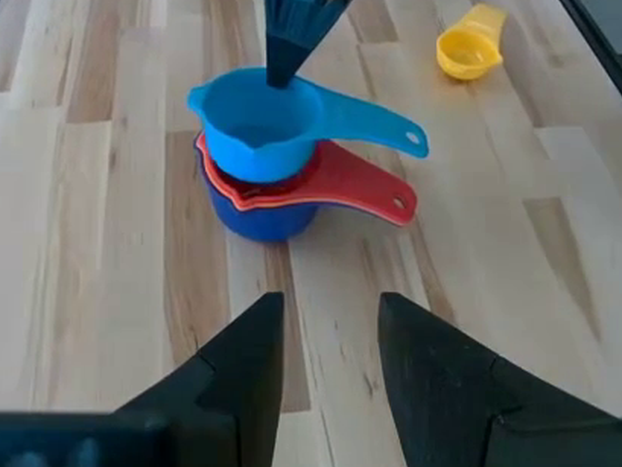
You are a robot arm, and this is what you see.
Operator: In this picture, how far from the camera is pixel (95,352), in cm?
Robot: The camera is 30.6 centimetres from pixel (95,352).
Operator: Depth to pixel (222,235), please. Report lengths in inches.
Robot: That's 13.9 inches.
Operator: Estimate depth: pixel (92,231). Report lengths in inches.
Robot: The depth is 13.8 inches.
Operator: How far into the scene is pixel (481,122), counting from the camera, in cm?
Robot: It's roughly 42.2 centimetres from the lens.
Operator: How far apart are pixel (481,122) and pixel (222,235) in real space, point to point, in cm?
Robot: The distance is about 23.9 centimetres.
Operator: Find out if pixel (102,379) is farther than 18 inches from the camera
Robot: no
